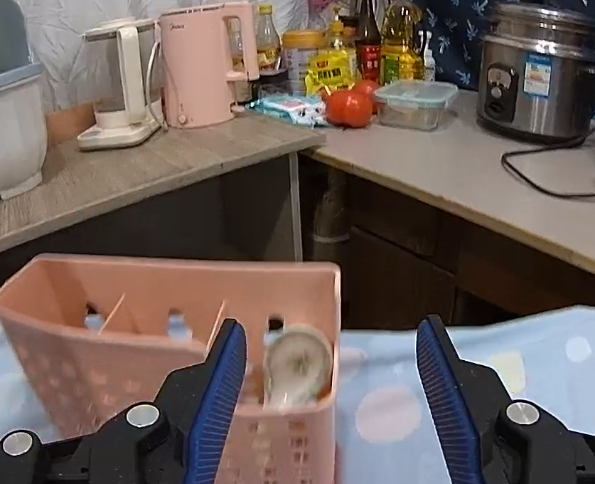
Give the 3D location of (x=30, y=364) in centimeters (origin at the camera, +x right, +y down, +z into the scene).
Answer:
(-14.9, 6.8, 20.6)

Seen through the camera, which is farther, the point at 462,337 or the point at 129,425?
the point at 462,337

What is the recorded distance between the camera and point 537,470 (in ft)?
0.194

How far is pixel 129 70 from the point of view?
66.9 cm

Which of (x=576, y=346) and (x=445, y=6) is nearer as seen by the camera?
(x=576, y=346)

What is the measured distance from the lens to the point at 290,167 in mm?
777

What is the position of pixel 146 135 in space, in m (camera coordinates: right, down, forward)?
(-0.272, -0.187, 0.744)

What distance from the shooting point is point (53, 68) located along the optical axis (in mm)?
746

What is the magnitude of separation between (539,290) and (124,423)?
2.007ft

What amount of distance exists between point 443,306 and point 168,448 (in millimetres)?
783

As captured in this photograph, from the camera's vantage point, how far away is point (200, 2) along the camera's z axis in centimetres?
89.7

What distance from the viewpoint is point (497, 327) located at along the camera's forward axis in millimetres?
329

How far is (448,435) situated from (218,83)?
80.3cm

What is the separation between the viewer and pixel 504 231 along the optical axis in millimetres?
494

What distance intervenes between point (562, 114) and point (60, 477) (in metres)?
0.852

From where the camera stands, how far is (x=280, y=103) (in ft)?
2.858

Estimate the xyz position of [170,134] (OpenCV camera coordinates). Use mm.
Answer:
(-239, -196, 782)

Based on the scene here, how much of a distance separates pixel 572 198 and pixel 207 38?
667 millimetres

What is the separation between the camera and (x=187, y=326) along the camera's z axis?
248 mm

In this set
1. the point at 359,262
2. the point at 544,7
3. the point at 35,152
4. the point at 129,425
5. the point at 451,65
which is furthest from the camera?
the point at 451,65

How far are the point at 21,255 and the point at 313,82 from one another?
2.247 ft

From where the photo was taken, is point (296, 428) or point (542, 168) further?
point (542, 168)

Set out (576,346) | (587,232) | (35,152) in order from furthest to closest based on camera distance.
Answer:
(35,152), (587,232), (576,346)
